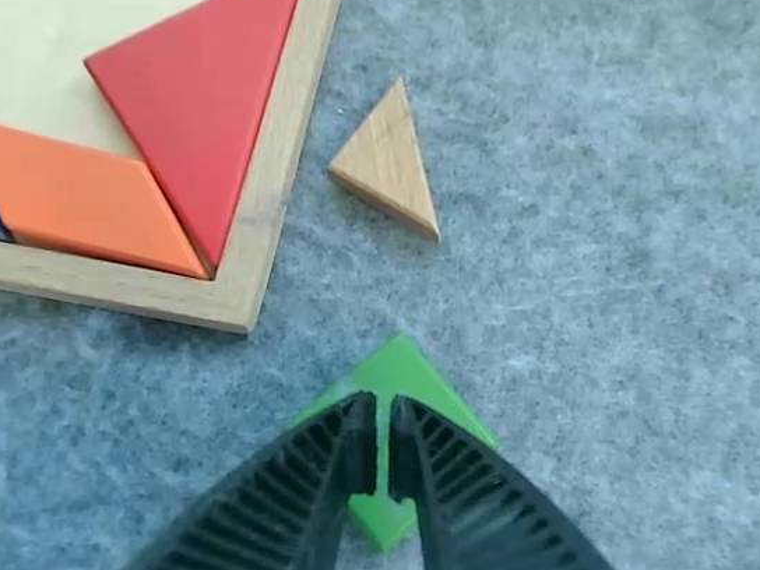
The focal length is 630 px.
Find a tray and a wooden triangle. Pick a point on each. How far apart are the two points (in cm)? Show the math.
Tray: pixel (275, 218), depth ≈ 15.7 cm
Wooden triangle: pixel (387, 165), depth ≈ 16.1 cm
Offset in the image plane ≈ 3.1 cm
Depth offset = 16.1 − 15.7 = 0.4 cm
Straight-line distance = √(offset in the image plane² + depth offset²) = √(3.1² + 0.4²) = 3.1 cm
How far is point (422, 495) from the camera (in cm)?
9.9
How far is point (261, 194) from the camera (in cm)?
15.7
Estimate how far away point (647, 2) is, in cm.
19.3
